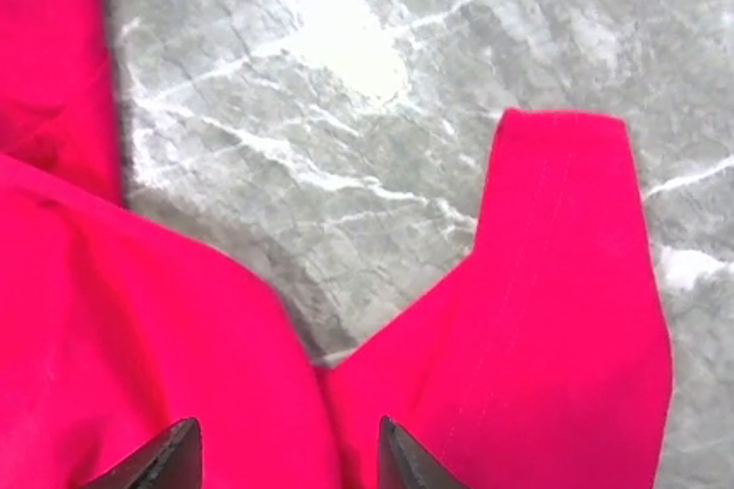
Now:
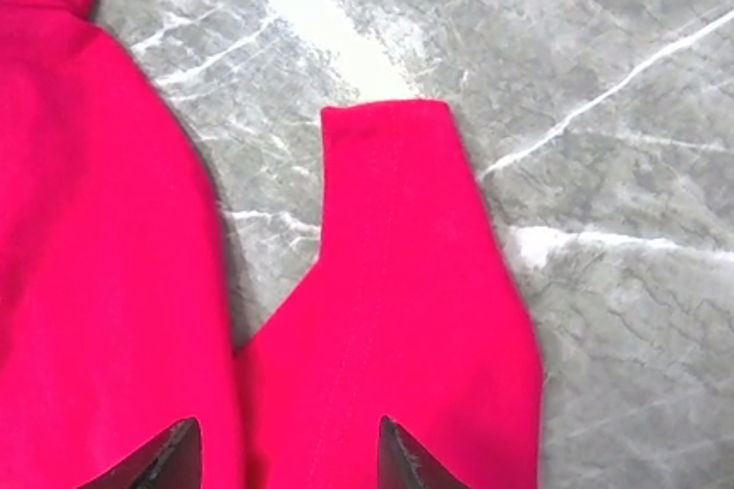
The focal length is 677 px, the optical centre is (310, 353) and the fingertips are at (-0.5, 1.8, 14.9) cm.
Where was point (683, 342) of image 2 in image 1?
out of view
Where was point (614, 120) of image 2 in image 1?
out of view
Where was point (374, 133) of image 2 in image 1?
[549, 141]
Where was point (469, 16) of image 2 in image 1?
[666, 35]
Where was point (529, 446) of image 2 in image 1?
[650, 457]
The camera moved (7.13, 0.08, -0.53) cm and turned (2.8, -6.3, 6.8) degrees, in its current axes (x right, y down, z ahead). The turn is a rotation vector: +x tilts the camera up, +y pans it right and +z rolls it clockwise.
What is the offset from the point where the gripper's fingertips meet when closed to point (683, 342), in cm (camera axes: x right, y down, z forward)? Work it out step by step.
In image 1: out of view, so can't triangulate
Depth: about 20.3 cm
Right of the camera = (x - centre x) * depth / focal length = (683 - 310) * 20.3 / 677 = 11.2 cm
Down from the camera = (y - centre y) * depth / focal length = (342 - 353) * 20.3 / 677 = -0.3 cm
Offset = (right, down, depth) - fingertips = (11.2, -0.3, 20.3) - (-0.5, 1.8, 14.9) = (11.7, -2.1, 5.4) cm
Between the fingers? no
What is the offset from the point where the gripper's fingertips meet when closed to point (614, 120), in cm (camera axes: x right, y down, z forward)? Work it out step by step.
In image 1: out of view, so can't triangulate
Depth: about 19.7 cm
Right of the camera: about 9.0 cm
Down from the camera: about -6.8 cm
Offset = (right, down, depth) - fingertips = (9.0, -6.8, 19.7) - (-0.5, 1.8, 14.9) = (9.5, -8.6, 4.8) cm
Between the fingers? no
